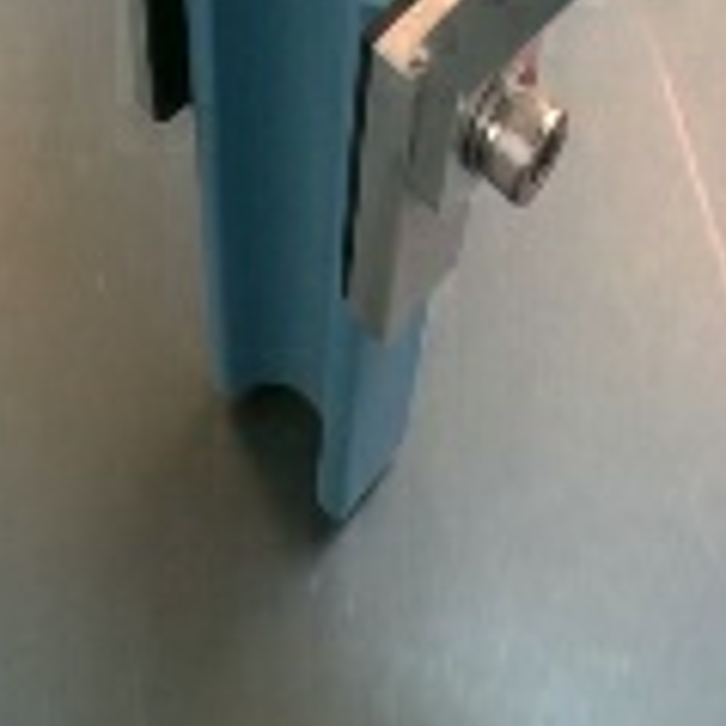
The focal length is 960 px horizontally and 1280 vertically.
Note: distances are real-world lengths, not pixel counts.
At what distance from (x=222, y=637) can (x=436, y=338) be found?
0.238ft

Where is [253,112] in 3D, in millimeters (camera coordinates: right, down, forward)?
(-18, -31, 157)

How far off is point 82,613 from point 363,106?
0.355 ft

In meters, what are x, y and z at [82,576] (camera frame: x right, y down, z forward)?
(-0.057, 0.033, 0.190)

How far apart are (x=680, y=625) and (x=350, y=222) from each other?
0.112m

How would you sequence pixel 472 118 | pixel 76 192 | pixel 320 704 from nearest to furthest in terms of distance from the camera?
1. pixel 472 118
2. pixel 320 704
3. pixel 76 192

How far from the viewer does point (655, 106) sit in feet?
0.860

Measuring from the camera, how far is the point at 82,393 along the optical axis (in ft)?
0.677

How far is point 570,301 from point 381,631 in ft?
0.257

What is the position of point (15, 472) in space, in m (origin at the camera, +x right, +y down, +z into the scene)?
(-0.074, 0.018, 0.197)

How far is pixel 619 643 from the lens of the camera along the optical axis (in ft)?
0.656

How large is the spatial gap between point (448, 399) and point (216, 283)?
6.1 centimetres

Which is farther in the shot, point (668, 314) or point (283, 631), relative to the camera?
point (668, 314)

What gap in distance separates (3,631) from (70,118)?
103 mm

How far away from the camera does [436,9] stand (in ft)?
0.366

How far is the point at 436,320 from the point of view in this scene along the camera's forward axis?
226 millimetres

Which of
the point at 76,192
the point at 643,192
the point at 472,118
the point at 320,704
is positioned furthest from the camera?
the point at 643,192

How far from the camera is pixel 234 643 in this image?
189 millimetres

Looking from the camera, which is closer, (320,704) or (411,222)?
(411,222)

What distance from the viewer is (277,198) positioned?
171mm

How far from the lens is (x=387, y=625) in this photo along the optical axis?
19.5 cm

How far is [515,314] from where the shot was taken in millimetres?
229
